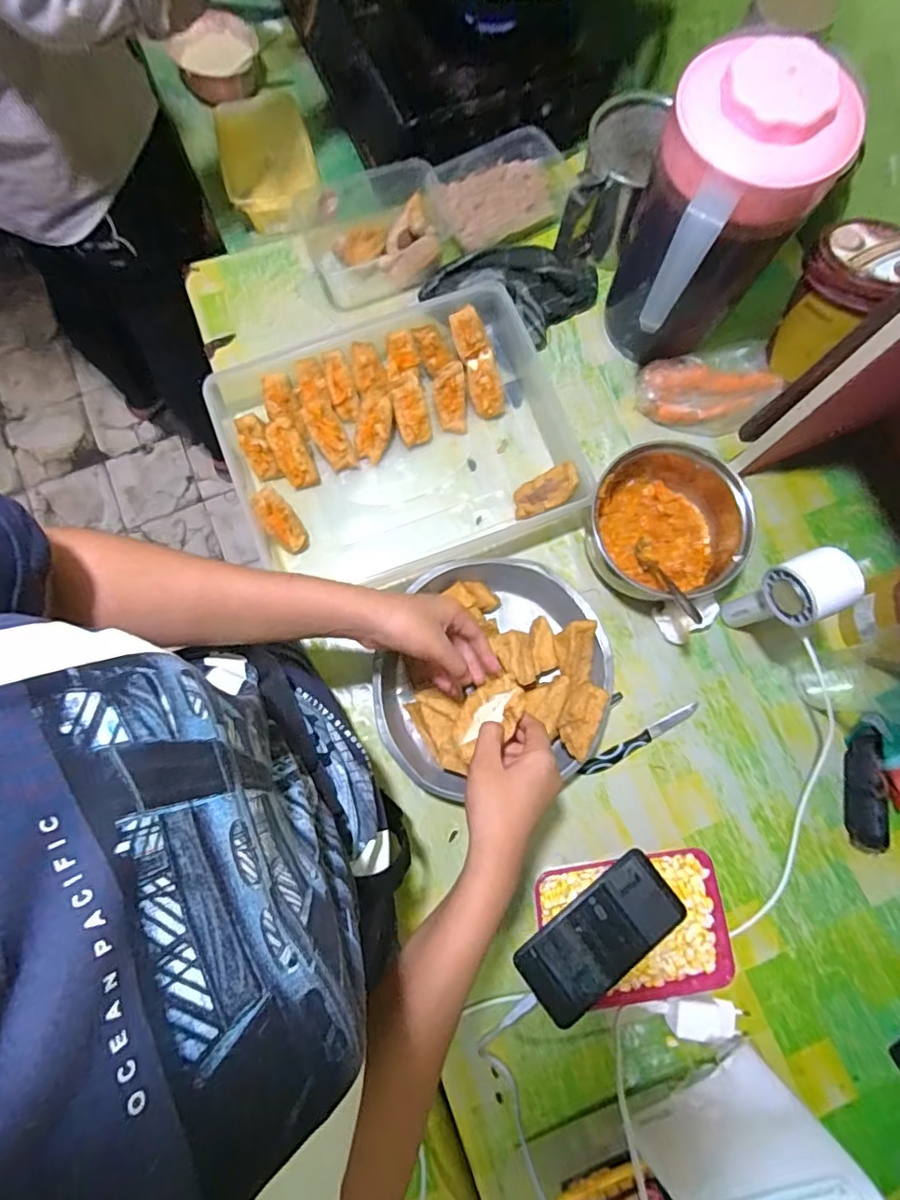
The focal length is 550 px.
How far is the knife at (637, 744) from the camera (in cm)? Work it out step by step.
Edge pixels: (578, 775), (697, 708)
Actual span across the line of sight ≈ 14.6 cm
Span in pixels = sqrt((697 - 578)^2 + (775 - 708)^2) = 137 px
Distance = focal length * actual span / span in pixels = 550 * 14.6 / 137 = 58.6 cm
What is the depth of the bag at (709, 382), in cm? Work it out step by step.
Edge pixels: (637, 409), (783, 381)
Actual span across the line of sight ≈ 17.9 cm
Span in pixels = sqrt((783 - 637)^2 + (409 - 381)^2) = 149 px
Distance = focal length * actual span / span in pixels = 550 * 17.9 / 149 = 66.1 cm
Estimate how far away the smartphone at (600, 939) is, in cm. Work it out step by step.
Edge pixels: (534, 996), (665, 880)
Actual span across the line of sight ≈ 15.8 cm
Span in pixels = sqrt((665 - 534)^2 + (996 - 880)^2) = 175 px
Distance = focal length * actual span / span in pixels = 550 * 15.8 / 175 = 49.7 cm
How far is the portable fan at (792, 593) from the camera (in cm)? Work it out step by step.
Edge pixels: (727, 625), (859, 566)
Actual span across the line of sight ≈ 14.2 cm
Span in pixels = sqrt((859 - 727)^2 + (625 - 566)^2) = 145 px
Distance = focal length * actual span / span in pixels = 550 * 14.2 / 145 = 53.9 cm
